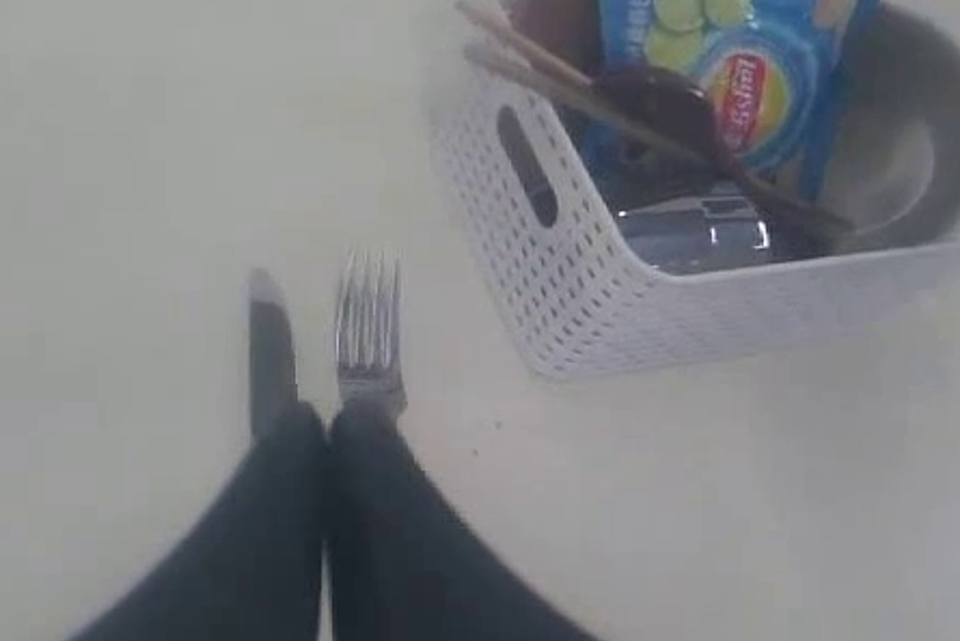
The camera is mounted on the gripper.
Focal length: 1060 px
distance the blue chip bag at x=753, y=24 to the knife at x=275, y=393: 23.4 centimeters
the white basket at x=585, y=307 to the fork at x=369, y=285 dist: 9.3 centimeters
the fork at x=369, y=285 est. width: 2.6 centimeters
